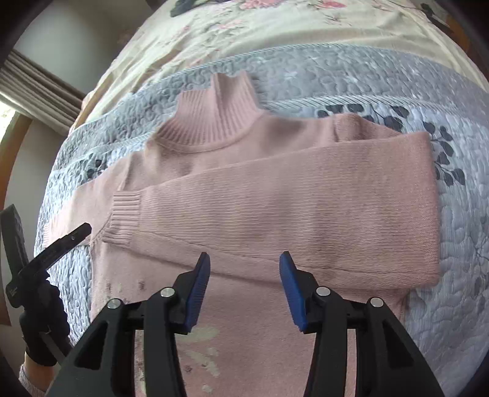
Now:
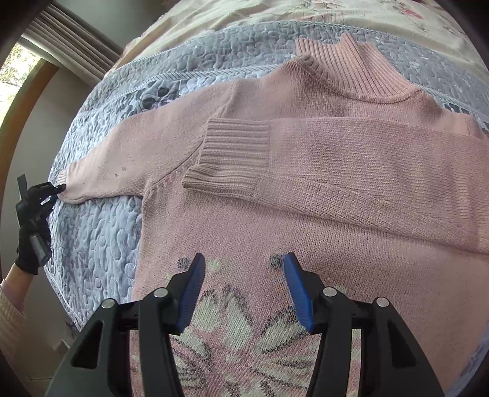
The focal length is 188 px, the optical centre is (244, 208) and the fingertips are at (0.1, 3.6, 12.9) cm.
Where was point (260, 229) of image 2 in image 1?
[134, 267]
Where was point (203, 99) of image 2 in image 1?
[115, 173]
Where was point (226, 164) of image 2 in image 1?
[121, 225]
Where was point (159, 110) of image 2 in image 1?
[95, 181]
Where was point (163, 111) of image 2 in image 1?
[97, 182]
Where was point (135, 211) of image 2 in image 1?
[88, 255]
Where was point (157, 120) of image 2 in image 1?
[94, 190]
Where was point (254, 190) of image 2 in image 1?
[129, 243]
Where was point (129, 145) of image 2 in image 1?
[81, 209]
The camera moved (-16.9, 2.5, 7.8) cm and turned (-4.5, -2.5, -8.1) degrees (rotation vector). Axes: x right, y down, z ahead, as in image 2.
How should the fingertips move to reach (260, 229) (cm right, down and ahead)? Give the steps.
Same point in image 1: (134, 267)
Lens distortion: too large to triangulate
Depth ≈ 15.9 cm
Right of the camera = (x - centre x) * depth / focal length = (260 - 244) * 15.9 / 188 = 1.4 cm
Down from the camera = (y - centre y) * depth / focal length = (229 - 208) * 15.9 / 188 = 1.8 cm
From the fingertips = (right, down, depth) - fingertips = (1.4, 1.8, 15.9) - (0.1, 3.6, 12.9) = (1.3, -1.8, 3.0) cm
Between the fingers? no
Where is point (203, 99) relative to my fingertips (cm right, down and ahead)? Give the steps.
Same point in image 1: (115, 173)
Lens distortion: too large to triangulate
Depth ≈ 22.8 cm
Right of the camera ≈ -5.8 cm
Down from the camera ≈ -15.3 cm
From the fingertips = (right, down, depth) - fingertips = (-5.8, -15.3, 22.8) - (0.1, 3.6, 12.9) = (-5.9, -18.9, 9.9) cm
Between the fingers? no
